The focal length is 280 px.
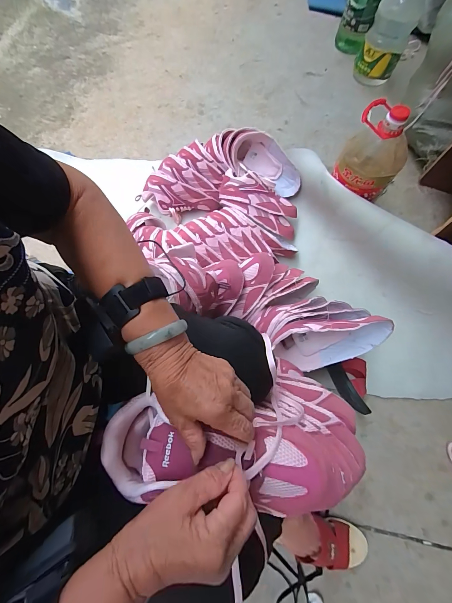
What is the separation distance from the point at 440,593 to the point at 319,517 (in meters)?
0.279

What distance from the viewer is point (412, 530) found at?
2.258 feet

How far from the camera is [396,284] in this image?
2.583 ft

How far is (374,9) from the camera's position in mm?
1053

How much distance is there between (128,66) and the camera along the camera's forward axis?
114.1 cm

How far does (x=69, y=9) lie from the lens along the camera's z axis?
1266 millimetres

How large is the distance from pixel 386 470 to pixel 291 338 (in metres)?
0.397

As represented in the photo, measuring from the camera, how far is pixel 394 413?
75.9 centimetres

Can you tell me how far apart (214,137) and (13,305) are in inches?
33.65

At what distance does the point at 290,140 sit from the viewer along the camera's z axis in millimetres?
1079

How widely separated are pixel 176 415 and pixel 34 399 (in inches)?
4.80

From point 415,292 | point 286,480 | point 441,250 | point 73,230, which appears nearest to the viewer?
point 73,230

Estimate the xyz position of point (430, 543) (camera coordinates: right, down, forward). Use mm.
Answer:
(453, 533, 678)

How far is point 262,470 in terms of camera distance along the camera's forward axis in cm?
30.7

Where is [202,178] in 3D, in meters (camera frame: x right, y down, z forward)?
(-0.076, -0.399, 0.853)

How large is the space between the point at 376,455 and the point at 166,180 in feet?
3.085

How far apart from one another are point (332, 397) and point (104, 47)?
170.5 cm

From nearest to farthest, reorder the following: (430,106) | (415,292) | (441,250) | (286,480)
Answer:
(286,480), (441,250), (415,292), (430,106)

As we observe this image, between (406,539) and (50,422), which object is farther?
(406,539)

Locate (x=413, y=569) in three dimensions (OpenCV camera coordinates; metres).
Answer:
(0.407, 0.576, 0.663)

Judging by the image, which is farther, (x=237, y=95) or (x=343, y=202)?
(x=237, y=95)

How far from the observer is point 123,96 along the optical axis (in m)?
1.084

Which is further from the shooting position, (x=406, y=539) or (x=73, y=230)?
(x=406, y=539)
